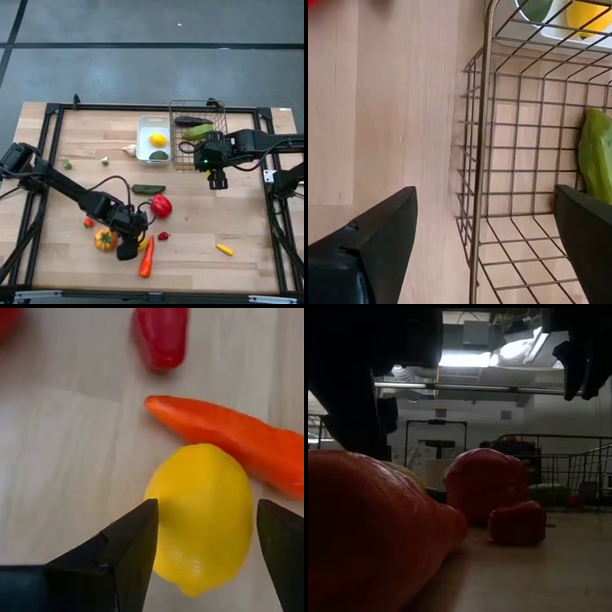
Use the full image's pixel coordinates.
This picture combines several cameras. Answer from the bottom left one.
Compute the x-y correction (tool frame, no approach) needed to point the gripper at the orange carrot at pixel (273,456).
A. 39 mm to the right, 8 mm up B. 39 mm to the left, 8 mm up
A

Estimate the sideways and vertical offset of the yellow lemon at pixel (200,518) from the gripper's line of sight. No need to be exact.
3 mm to the left, 3 mm down

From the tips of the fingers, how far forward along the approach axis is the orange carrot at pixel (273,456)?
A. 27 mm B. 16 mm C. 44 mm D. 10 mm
C

